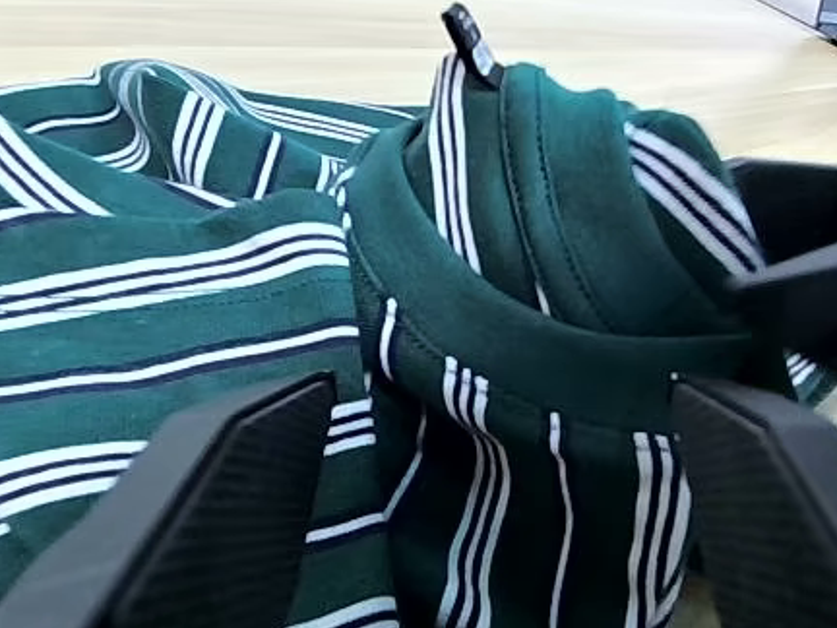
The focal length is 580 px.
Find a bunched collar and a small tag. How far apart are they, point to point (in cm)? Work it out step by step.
Bunched collar: pixel (512, 330), depth ≈ 11.5 cm
Small tag: pixel (467, 41), depth ≈ 12.3 cm
Difference across the image ≈ 6.1 cm
Depth difference = 12.3 − 11.5 = 0.8 cm
Straight-line distance = √(difference across the image² + depth difference²) = √(6.1² + 0.8²) = 6.2 cm
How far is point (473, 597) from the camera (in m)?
0.117
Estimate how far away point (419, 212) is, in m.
0.123
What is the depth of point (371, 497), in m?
0.117
